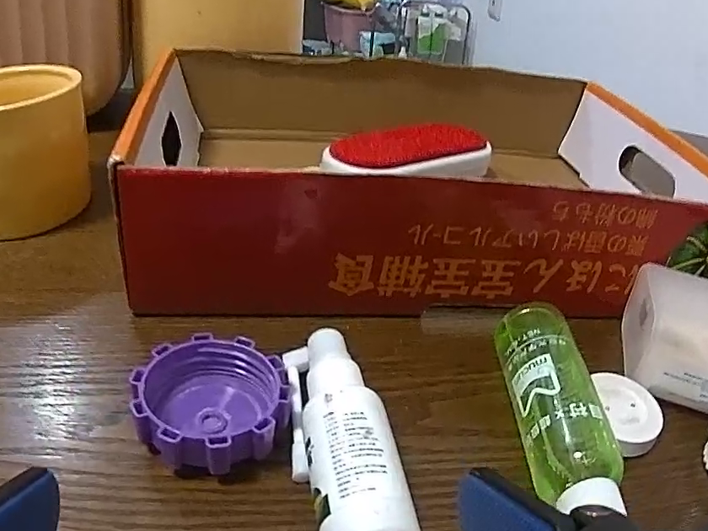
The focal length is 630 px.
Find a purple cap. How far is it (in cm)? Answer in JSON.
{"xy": [209, 402], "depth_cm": 22.0}
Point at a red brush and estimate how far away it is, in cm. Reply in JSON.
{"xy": [404, 151], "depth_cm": 36.4}
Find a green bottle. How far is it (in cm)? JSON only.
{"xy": [559, 406], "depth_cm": 19.4}
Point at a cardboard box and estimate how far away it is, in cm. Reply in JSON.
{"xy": [432, 254], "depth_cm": 25.6}
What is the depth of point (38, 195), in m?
0.32
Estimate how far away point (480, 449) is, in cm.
21.6
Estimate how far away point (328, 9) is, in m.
2.57
